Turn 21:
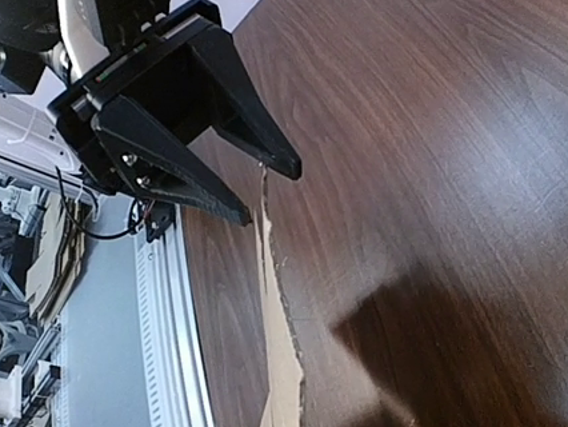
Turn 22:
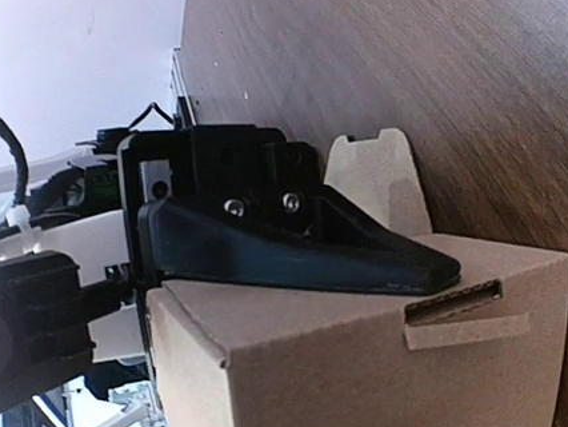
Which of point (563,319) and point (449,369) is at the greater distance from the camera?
Point (563,319)
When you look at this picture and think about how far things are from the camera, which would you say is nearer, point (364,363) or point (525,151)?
Point (364,363)
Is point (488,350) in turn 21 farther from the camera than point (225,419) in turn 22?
Yep
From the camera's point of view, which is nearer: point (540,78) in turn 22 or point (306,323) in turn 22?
Point (306,323) in turn 22
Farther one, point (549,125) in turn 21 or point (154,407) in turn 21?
Point (154,407) in turn 21
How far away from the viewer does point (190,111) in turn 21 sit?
Approximately 23.3 centimeters
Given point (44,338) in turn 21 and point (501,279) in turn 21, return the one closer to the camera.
Point (501,279) in turn 21
